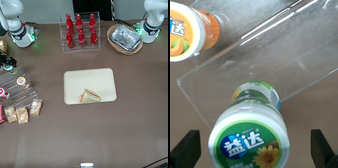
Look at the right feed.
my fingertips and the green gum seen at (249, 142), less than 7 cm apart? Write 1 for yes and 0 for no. 1
